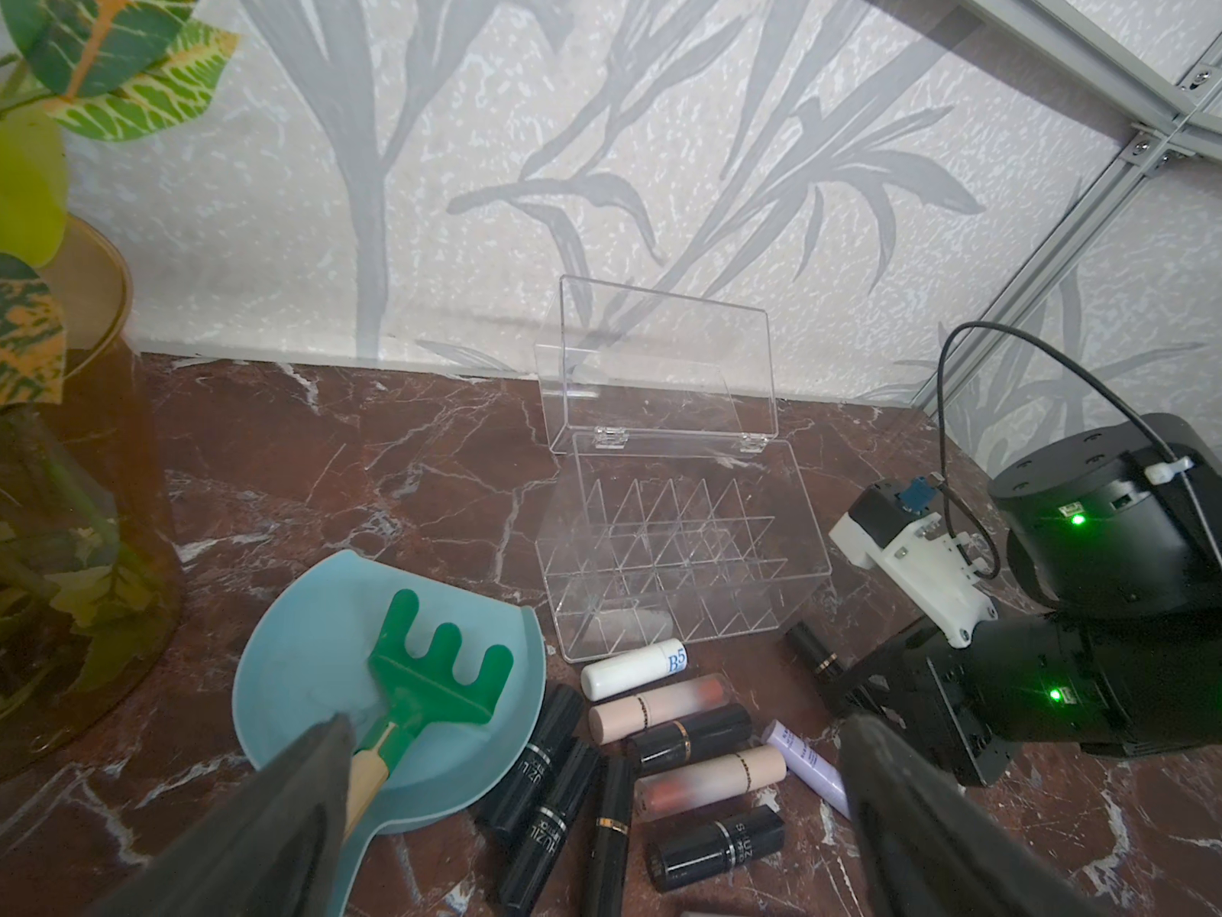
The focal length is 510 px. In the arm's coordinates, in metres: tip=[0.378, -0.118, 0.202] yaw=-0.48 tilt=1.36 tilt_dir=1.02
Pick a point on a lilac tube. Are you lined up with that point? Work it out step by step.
Lilac tube: pixel (816, 772)
Going straight down, the gripper lands: below the image
Error right in the image: about 0.196 m
Error up in the image: about 0.082 m
Image right, in the arm's axes = (cos(yaw), sin(yaw)) = (cos(-0.48), sin(-0.48)) = (0.887, -0.462)
Image up, in the arm's axes = (-sin(yaw), cos(yaw)) = (0.462, 0.887)
Move = error right * image right + error up * image up = 0.196 * (0.887, -0.462) + 0.082 * (0.462, 0.887) = (0.212, -0.018) m
Goal = tip + move = (0.378, -0.118) + (0.212, -0.018) = (0.590, -0.136) m
Distance to move = sqrt(0.212^2 + (-0.018)^2) = 0.213 m
Lined up (within 0.02 m)? 0.213 >= 0.02, so no
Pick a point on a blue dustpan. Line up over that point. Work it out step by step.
Blue dustpan: pixel (302, 676)
Going straight down, the gripper lands: below the image
Error right in the image: about -0.096 m
Error up in the image: about 0.094 m
Image right, in the arm's axes = (cos(yaw), sin(yaw)) = (cos(-0.48), sin(-0.48)) = (0.887, -0.462)
Image up, in the arm's axes = (-sin(yaw), cos(yaw)) = (0.462, 0.887)
Move = error right * image right + error up * image up = -0.096 * (0.887, -0.462) + 0.094 * (0.462, 0.887) = (-0.042, 0.128) m
Goal = tip + move = (0.378, -0.118) + (-0.042, 0.128) = (0.336, 0.010) m
Distance to move = sqrt((-0.042)^2 + 0.128^2) = 0.135 m
Lined up to begin with (within 0.02 m)? 0.135 >= 0.02, so no
